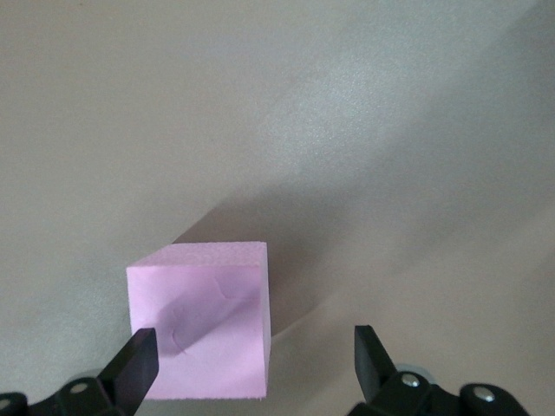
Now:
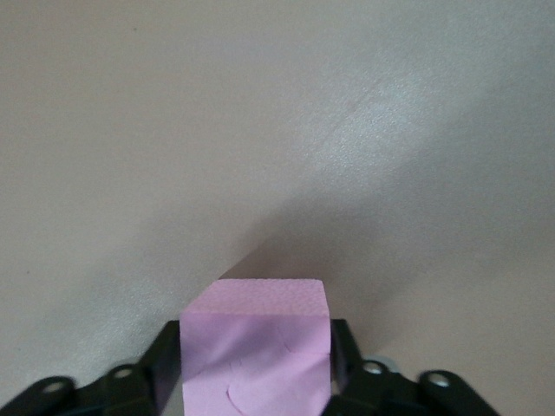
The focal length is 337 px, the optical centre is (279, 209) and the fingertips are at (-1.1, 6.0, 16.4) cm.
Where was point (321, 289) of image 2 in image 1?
[262, 248]
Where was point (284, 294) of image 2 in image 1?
[226, 252]
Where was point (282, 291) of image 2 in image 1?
[226, 250]
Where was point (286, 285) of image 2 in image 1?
[232, 246]
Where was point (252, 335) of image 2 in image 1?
[192, 283]
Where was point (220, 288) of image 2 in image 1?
[171, 249]
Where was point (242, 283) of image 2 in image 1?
[192, 246]
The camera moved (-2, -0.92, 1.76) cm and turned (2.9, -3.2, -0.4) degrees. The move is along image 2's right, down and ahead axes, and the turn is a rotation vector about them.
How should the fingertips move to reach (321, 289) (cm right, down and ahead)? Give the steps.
Same point in image 1: (262, 248)
Lens distortion: small
Corrected for the turn = (262, 248) rotated by (-2.9, 3.2, 0.4) degrees = (280, 265)
Disparity in x = 280 - 321 = -41 px
Pixels from centre = 280 - 279 = 1 px
Depth = (focal length · move right - pixels from centre · move ahead) / disparity = (337 · (-2) - 1 · 1.76) / (-41) = (-674 - 1.76) / (-41) = -675.76 / (-41) = 16.5 cm
Right of the camera = (x - centre x) · depth / focal length = (321 - 279) · 16.5 / 337 = 2.1 cm
Down from the camera = (y - centre y) · depth / focal length = (289 - 209) · 16.5 / 337 = 3.9 cm
From the fingertips = (right, down, depth) - fingertips = (2.1, 3.9, 16.5) - (-1.1, 6.0, 16.4) = (3.2, -2.1, 0.1) cm
Between the fingers? no
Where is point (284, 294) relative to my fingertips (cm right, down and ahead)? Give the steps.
Same point in image 1: (226, 252)
Lens distortion: small
Corrected for the turn = (226, 252) rotated by (-2.9, 3.2, 0.4) degrees = (244, 269)
Disparity in x = 244 - 284 = -40 px
Pixels from centre = 244 - 279 = -35 px
Depth = (focal length · move right - pixels from centre · move ahead) / disparity = (337 · (-2) - (-35) · 1.76) / (-40) = (-674 - (-61.6)) / (-40) = -612.4 / (-40) = 15.3 cm
Right of the camera = (x - centre x) · depth / focal length = (284 - 279) · 15.3 / 337 = 0.2 cm
Down from the camera = (y - centre y) · depth / focal length = (294 - 209) · 15.3 / 337 = 3.9 cm
From the fingertips = (right, down, depth) - fingertips = (0.2, 3.9, 15.3) - (-1.1, 6.0, 16.4) = (1.3, -2.1, -1.1) cm
Between the fingers? no
